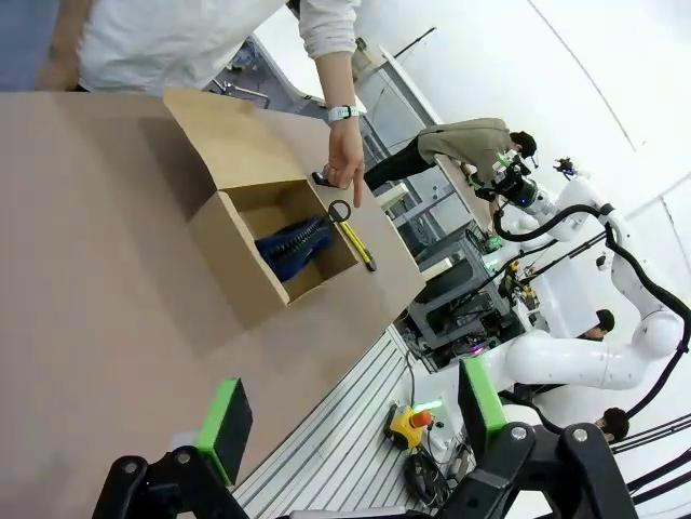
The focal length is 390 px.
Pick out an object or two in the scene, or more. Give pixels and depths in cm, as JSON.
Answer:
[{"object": "box", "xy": [240, 243], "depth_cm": 50.4}]

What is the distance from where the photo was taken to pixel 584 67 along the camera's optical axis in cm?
311.7

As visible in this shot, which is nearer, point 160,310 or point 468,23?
point 160,310

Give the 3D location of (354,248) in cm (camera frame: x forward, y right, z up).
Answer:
(90.7, 2.1, 4.0)

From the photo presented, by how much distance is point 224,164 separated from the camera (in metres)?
0.535

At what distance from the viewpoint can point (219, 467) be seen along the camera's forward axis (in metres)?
0.101

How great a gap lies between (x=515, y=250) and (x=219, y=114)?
222.5 centimetres

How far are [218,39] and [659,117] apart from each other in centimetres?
426.0

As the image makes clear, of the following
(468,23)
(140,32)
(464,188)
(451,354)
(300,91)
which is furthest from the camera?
(468,23)

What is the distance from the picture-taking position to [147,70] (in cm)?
58.9

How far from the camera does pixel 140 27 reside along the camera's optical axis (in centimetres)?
49.2

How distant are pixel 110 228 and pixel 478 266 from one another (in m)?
2.273

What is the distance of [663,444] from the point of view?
179.2 cm

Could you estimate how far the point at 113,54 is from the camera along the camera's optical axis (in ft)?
1.685

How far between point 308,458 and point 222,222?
0.454 m

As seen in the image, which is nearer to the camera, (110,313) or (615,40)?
(110,313)

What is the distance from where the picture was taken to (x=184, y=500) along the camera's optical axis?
82mm

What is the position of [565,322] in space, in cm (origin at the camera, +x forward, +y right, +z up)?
(231.4, 146.3, -38.2)
